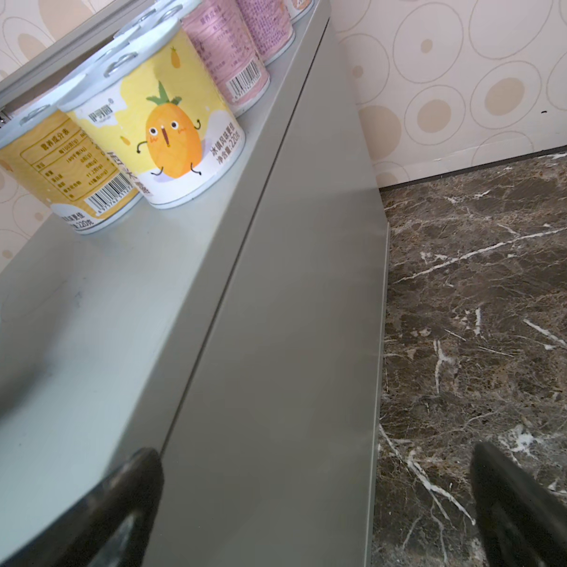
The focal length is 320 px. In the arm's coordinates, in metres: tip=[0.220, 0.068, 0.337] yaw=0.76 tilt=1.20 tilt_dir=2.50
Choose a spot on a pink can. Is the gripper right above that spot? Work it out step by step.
Pink can: at (273, 36)
Spot straight below the gripper: (434, 533)
Gap right in the picture ≈ -0.019 m
Gap up in the picture ≈ 0.292 m
Picture right, in the arm's axes = (cos(yaw), sin(yaw)) = (cos(0.76), sin(0.76)) = (0.725, 0.689)
Picture up, in the arm's axes = (-sin(yaw), cos(yaw)) = (-0.689, 0.725)
Move = gap right × picture right + gap up × picture up = -0.019 × (0.725, 0.689) + 0.292 × (-0.689, 0.725) = (-0.215, 0.199) m
Target = tip + move = (0.220, 0.068) + (-0.215, 0.199) = (0.005, 0.267) m
Length of the move = √((-0.215)² + 0.199²) = 0.293 m
Lined up (within 0.02 m)? 0.293 ≥ 0.02, so no
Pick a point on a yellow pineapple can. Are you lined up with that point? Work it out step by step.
Yellow pineapple can: at (147, 105)
Spot straight below the gripper: (434, 533)
Gap right in the picture ≈ -0.057 m
Gap up in the picture ≈ 0.136 m
Picture right, in the arm's axes = (cos(yaw), sin(yaw)) = (cos(0.76), sin(0.76)) = (0.725, 0.689)
Picture up, in the arm's axes = (-sin(yaw), cos(yaw)) = (-0.689, 0.725)
Move = gap right × picture right + gap up × picture up = -0.057 × (0.725, 0.689) + 0.136 × (-0.689, 0.725) = (-0.135, 0.059) m
Target = tip + move = (0.220, 0.068) + (-0.135, 0.059) = (0.085, 0.127) m
Length of the move = √((-0.135)² + 0.059²) = 0.147 m
Lined up (within 0.02 m)? 0.147 ≥ 0.02, so no
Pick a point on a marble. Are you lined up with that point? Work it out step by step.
Marble: at (562, 349)
Spot straight below the gripper: (434, 533)
Gap right in the picture ≈ 0.188 m
Gap up in the picture ≈ 0.160 m
Picture right, in the arm's axes = (cos(yaw), sin(yaw)) = (cos(0.76), sin(0.76)) = (0.725, 0.689)
Picture up, in the arm's axes = (-sin(yaw), cos(yaw)) = (-0.689, 0.725)
Move = gap right × picture right + gap up × picture up = 0.188 × (0.725, 0.689) + 0.160 × (-0.689, 0.725) = (0.026, 0.246) m
Target = tip + move = (0.220, 0.068) + (0.026, 0.246) = (0.246, 0.314) m
Length of the move = √(0.026² + 0.246²) = 0.247 m
Lined up (within 0.02 m)? 0.247 ≥ 0.02, so no
